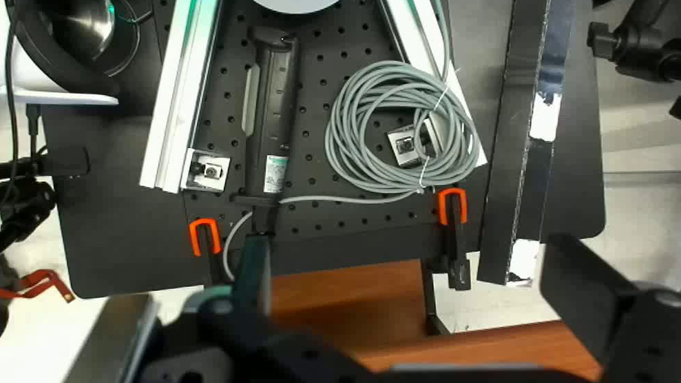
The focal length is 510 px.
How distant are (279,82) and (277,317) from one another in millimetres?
835

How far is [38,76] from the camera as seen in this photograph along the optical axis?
1.320ft

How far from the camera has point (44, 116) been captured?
1.800 feet

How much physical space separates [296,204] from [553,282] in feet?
1.358

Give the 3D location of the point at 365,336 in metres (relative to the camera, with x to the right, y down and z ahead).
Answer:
(0.059, 0.352, 1.224)

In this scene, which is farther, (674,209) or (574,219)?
(674,209)

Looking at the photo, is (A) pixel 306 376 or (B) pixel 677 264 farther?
(B) pixel 677 264

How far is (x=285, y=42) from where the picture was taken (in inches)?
19.86

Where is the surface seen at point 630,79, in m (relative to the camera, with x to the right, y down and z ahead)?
(0.742, -0.287, 1.327)

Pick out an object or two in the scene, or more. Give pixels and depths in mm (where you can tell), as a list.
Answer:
- coiled grey cable [401, 129]
- black perforated mounting board [309, 176]: 552 mm

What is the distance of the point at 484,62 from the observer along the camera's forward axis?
0.557m

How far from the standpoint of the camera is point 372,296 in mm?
1235

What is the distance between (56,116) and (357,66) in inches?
13.18

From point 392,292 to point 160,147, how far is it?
2.753 feet

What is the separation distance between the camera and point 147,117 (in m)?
0.551

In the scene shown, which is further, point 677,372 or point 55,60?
point 55,60

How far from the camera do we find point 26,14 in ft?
1.251

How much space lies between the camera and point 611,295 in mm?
128
